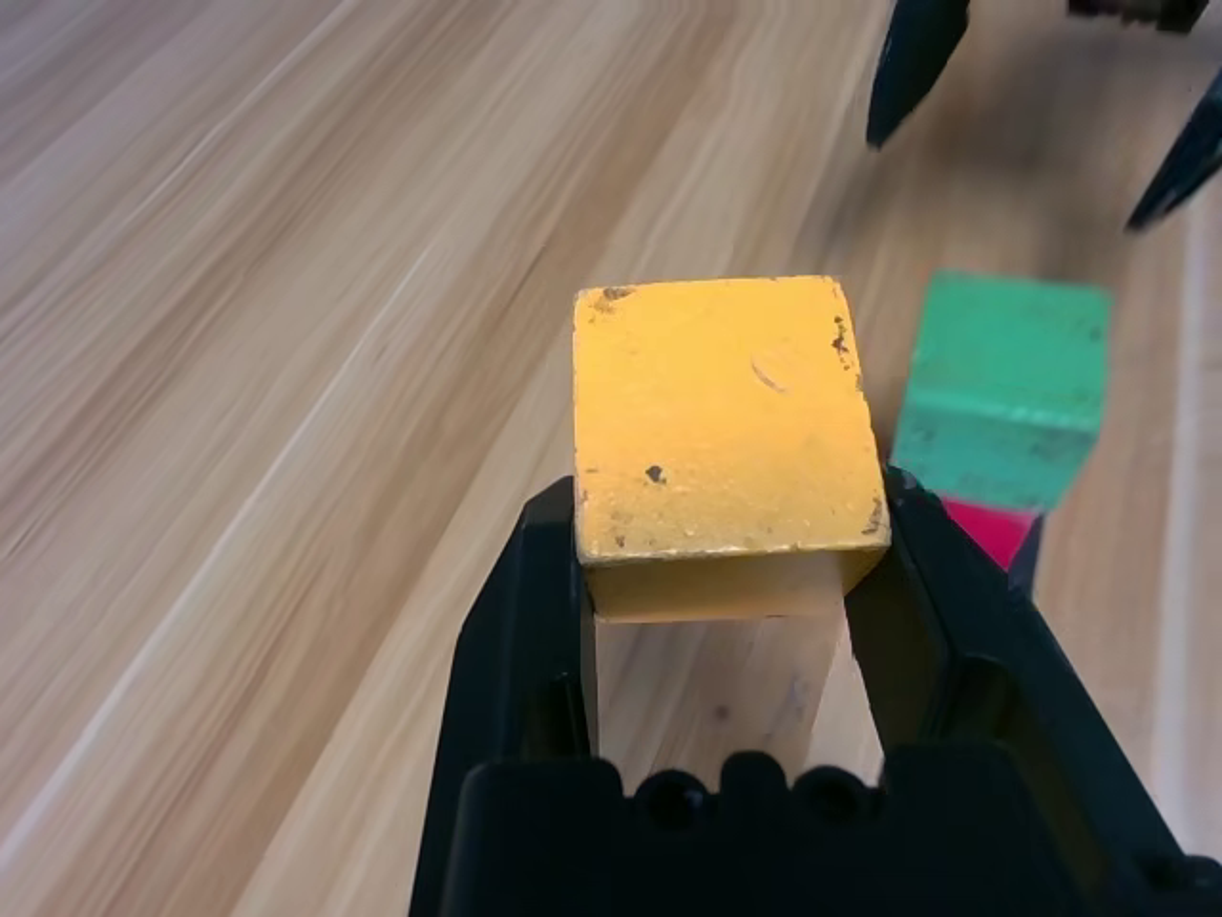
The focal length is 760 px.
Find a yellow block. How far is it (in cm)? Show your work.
Pixel: (732, 501)
Edges: (575, 454), (873, 443)
Apparent size = √((873 − 575)² + (454 − 443)²) = 298 px
Actual size ≈ 3.9 cm
Distance from the camera = focal length × actual size / apparent size = 760 × 3.9 / 298 = 9.9 cm
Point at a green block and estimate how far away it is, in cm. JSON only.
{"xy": [1007, 383], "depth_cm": 16.5}
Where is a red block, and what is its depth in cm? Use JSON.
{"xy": [999, 530], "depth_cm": 19.4}
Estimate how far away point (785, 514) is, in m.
0.094
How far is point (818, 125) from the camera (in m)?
0.343
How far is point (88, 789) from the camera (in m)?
0.239
